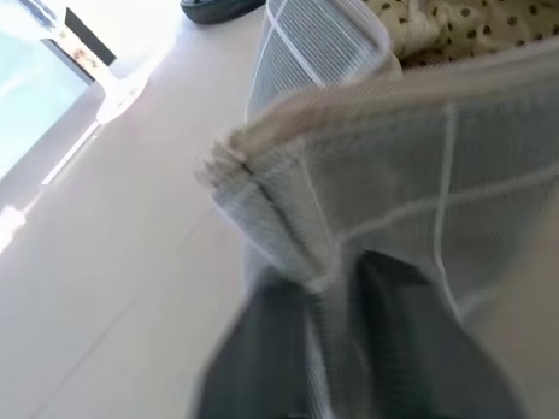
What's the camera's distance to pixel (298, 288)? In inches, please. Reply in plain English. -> From where the picture was taken, pixel (298, 288) is about 2.9 in away.
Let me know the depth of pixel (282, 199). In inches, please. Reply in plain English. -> Looking through the camera, pixel (282, 199) is about 2.7 in away.
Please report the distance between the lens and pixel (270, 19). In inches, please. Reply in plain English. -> The camera is separated from pixel (270, 19) by 6.3 in.
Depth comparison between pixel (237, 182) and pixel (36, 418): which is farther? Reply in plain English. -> Of pixel (237, 182) and pixel (36, 418), the one with the larger depth is pixel (36, 418).
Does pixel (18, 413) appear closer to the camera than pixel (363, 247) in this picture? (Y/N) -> N
